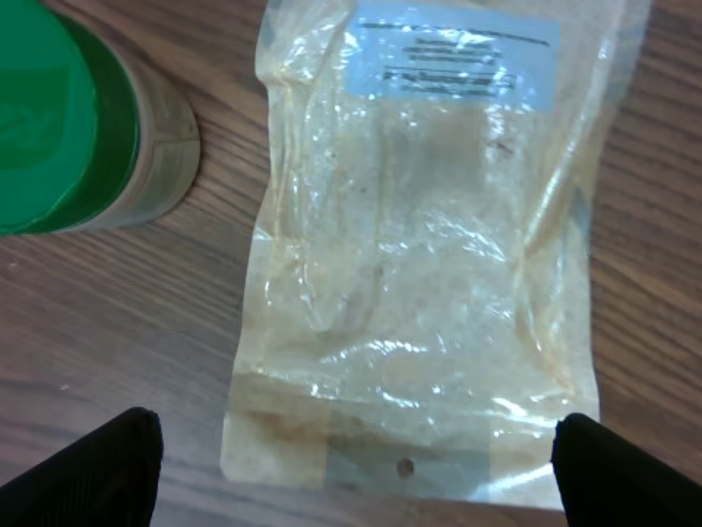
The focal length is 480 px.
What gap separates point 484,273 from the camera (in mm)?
181

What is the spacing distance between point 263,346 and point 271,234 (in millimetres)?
50

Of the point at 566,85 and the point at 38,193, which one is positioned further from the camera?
the point at 566,85

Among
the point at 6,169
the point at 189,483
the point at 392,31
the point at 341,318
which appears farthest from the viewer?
the point at 189,483

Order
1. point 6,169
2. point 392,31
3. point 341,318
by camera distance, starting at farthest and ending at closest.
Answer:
point 341,318
point 392,31
point 6,169

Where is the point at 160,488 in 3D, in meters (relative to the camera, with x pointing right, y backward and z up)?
(-0.091, -0.230, -0.108)

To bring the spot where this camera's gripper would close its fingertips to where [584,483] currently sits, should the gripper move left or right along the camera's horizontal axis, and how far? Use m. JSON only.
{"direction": "right", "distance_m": 0.039}

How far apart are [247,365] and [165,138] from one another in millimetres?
100

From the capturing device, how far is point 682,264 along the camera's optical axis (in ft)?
0.685

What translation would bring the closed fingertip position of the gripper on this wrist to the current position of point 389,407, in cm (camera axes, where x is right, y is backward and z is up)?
(1.3, -10.6, -2.7)

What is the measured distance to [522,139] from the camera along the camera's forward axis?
0.173m

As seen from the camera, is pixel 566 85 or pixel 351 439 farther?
pixel 351 439

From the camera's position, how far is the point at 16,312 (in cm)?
22.0

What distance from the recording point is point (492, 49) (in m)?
0.168

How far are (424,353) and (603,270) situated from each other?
0.092 meters

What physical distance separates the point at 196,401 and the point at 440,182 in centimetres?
14.9

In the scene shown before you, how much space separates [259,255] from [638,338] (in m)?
0.176

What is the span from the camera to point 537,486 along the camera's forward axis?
0.636 feet

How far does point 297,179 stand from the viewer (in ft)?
0.613

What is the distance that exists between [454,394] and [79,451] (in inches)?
6.03

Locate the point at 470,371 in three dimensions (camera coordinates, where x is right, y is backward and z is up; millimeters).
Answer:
(49, -194, -44)

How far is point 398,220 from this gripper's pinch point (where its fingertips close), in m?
0.102

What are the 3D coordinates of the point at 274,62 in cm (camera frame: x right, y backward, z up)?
(-2.9, -18.1, 7.6)

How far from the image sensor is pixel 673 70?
19.8 centimetres

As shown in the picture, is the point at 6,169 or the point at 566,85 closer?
the point at 6,169

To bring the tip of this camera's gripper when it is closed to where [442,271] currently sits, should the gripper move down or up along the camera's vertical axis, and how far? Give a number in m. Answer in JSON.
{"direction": "up", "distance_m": 0.031}

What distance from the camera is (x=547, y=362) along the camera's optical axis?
191 mm
